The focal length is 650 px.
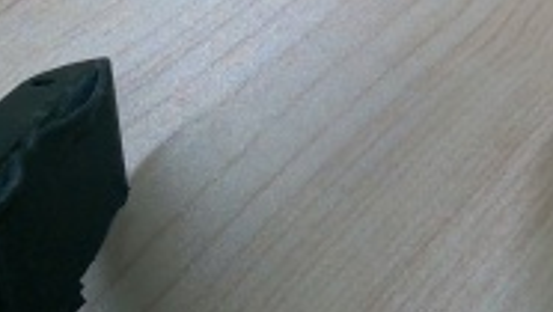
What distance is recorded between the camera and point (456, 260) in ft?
0.322

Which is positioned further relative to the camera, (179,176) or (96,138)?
(179,176)

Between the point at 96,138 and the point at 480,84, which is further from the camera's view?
the point at 480,84

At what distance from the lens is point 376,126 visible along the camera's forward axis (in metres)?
0.107

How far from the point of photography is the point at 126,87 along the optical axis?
113 millimetres

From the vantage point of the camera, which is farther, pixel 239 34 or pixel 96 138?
pixel 239 34

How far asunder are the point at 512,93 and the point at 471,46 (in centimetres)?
1.1

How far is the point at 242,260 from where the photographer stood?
10.1 cm

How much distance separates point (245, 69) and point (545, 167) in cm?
5.3

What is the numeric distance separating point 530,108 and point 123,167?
67 millimetres

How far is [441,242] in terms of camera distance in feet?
0.326

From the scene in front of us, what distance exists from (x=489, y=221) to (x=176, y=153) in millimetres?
51

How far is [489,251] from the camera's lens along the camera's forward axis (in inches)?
3.87

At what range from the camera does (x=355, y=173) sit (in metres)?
0.104

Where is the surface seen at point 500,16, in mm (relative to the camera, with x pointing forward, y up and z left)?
(113, 25, -41)

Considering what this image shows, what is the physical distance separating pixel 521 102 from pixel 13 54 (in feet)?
0.291

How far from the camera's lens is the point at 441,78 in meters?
0.109

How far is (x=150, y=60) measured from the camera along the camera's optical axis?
11.4 cm

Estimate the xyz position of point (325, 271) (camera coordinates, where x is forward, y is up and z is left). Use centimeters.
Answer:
(9.9, -1.7, -0.8)

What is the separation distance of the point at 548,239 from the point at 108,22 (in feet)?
0.274

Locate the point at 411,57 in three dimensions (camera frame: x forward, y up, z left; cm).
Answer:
(11.1, 1.7, -2.4)
